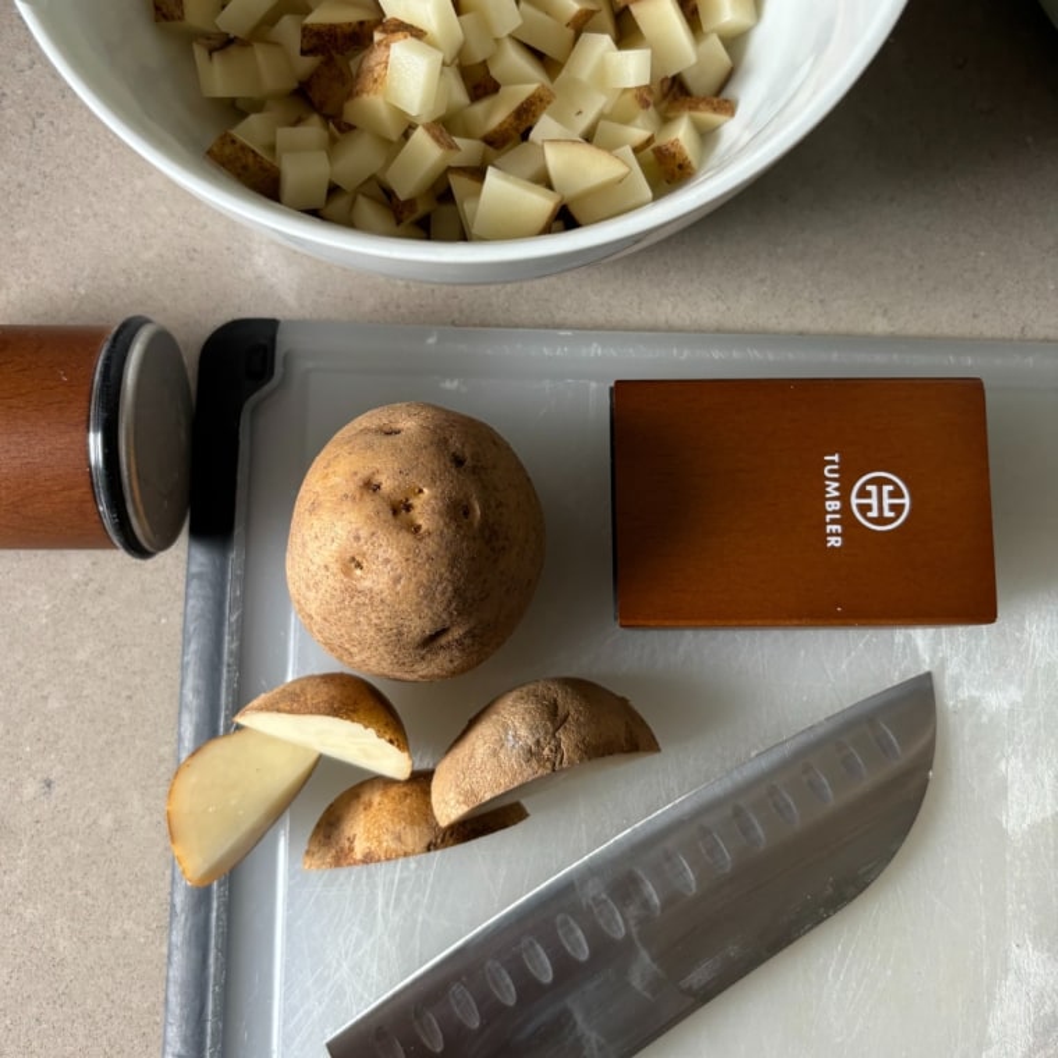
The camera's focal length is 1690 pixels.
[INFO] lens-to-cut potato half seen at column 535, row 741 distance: 41 cm
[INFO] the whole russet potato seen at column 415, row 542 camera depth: 40 cm
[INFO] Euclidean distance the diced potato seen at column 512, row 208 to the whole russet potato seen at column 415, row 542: 9 cm
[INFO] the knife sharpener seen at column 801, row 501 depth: 45 cm
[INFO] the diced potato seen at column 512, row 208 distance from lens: 43 cm
